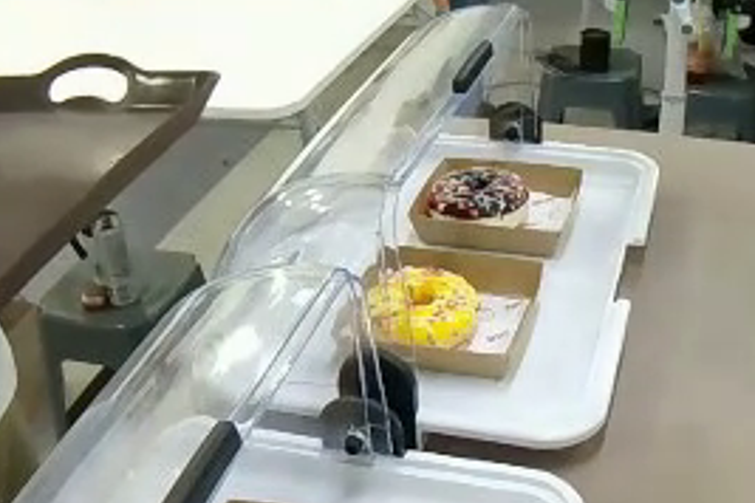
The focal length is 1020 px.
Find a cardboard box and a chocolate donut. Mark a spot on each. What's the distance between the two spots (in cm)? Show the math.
Cardboard box: pixel (547, 179), depth ≈ 99.8 cm
Chocolate donut: pixel (476, 193), depth ≈ 94.1 cm
Gap in the image plane ≈ 7.1 cm
Depth gap = 99.8 − 94.1 = 5.7 cm
Distance = √(gap in the image plane² + depth gap²) = √(7.1² + 5.7²) = 9.1 cm
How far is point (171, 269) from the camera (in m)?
1.823
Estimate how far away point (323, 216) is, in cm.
62.4
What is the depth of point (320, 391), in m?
0.715
